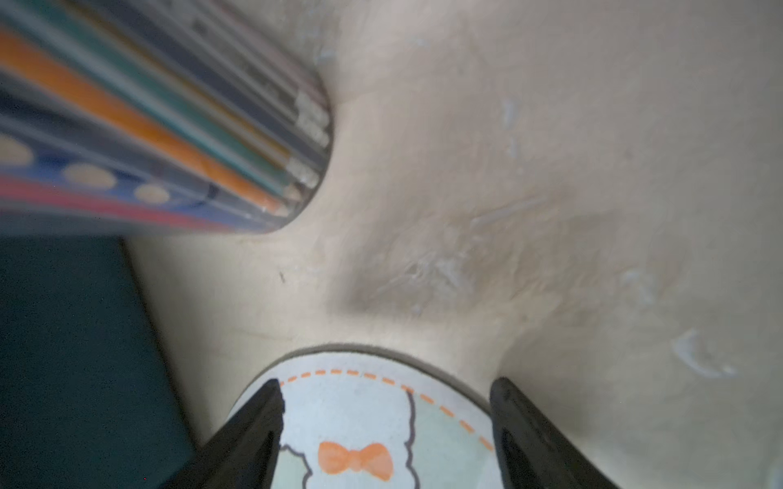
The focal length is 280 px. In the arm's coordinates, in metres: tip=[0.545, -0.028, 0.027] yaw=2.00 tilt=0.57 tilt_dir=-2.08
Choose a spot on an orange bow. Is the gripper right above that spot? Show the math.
Orange bow: pixel (356, 461)
Spot straight below the gripper: (396, 386)
Gap right in the picture ≈ -0.018 m
Gap up in the picture ≈ -0.031 m
Picture right, in the arm's axes = (cos(yaw), sin(yaw)) = (cos(2.00), sin(2.00)) = (-0.416, 0.909)
Picture up, in the arm's axes = (-sin(yaw), cos(yaw)) = (-0.909, -0.416)
Move = gap right × picture right + gap up × picture up = -0.018 × (-0.416, 0.909) + (-0.031) × (-0.909, -0.416) = (0.036, -0.003) m
Goal = tip + move = (0.545, -0.028) + (0.036, -0.003) = (0.581, -0.031) m
Length of the move = √(0.036² + (-0.003)²) = 0.036 m
Lined up (within 0.02 m)? 0.036 ≥ 0.02, so no
